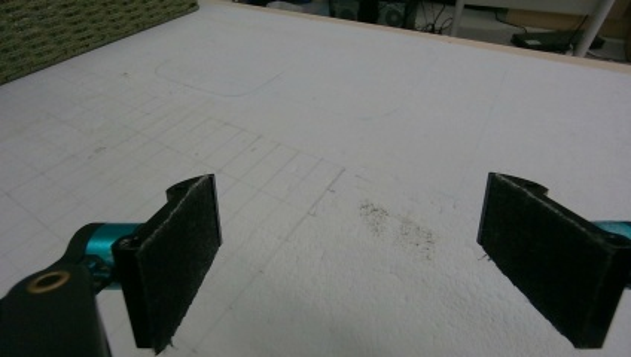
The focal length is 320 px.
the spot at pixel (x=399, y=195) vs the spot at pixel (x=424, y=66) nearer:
spot at pixel (x=399, y=195)
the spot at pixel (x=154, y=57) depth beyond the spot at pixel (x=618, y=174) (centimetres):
18.1
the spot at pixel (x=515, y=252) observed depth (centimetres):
8.6
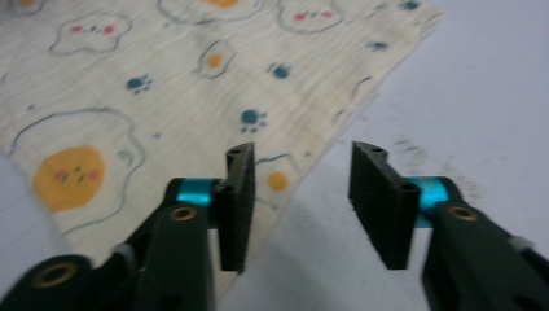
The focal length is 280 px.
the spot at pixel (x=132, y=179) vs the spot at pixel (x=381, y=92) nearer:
spot at pixel (x=132, y=179)
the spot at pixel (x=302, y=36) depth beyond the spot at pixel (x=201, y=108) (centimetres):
3.9
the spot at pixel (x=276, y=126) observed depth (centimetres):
16.4
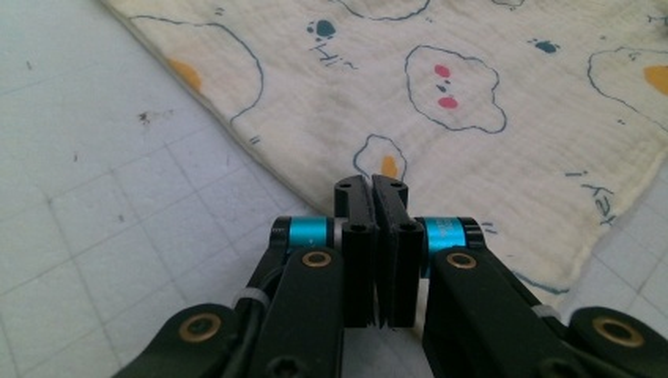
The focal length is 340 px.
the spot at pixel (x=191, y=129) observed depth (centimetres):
13.3
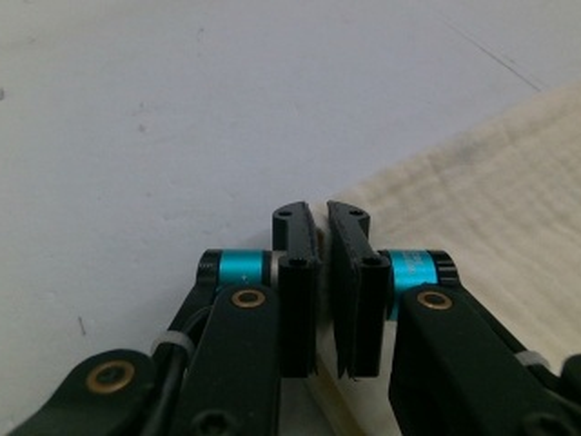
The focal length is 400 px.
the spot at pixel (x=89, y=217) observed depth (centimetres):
11.9
